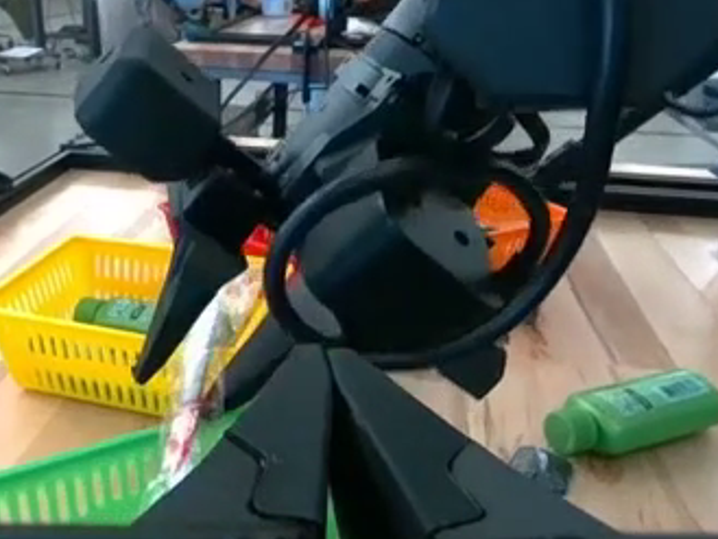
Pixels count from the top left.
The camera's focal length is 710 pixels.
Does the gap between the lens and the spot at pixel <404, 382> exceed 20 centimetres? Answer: Yes
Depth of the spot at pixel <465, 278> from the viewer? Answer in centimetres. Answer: Approximately 21 centimetres
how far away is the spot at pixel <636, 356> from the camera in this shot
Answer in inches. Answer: Approximately 19 inches
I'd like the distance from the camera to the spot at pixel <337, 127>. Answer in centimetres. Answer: Approximately 24 centimetres
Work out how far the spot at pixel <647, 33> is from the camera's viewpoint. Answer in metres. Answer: Approximately 0.17 metres
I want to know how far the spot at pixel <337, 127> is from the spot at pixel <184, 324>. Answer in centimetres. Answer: Approximately 9 centimetres
